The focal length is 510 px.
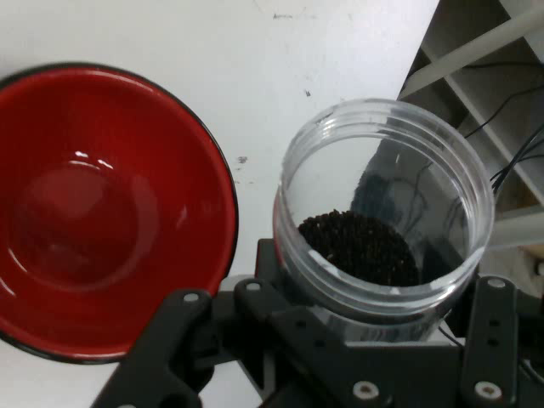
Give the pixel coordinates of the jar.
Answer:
[386, 229]

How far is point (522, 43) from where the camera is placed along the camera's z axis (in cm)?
119.7

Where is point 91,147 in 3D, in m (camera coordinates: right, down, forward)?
(-0.109, -0.034, 0.312)

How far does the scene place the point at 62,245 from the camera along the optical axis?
301 mm

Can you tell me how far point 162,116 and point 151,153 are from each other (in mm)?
28

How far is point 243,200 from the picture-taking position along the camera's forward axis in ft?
1.27

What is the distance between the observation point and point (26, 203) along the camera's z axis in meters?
0.29

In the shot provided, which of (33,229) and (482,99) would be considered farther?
(482,99)

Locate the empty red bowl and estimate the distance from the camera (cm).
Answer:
(93, 212), 31.6 cm

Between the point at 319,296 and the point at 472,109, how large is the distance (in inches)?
45.80

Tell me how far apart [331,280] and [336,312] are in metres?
0.01

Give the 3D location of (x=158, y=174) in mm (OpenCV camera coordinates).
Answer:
(-72, -18, 326)

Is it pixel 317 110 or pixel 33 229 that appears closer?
pixel 33 229

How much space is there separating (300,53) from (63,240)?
259mm

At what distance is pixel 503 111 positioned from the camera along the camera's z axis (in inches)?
49.38

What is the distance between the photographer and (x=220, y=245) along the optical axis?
29.9 cm

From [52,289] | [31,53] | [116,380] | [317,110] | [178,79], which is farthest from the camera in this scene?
[317,110]

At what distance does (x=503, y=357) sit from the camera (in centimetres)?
10.8

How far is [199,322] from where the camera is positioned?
0.440ft
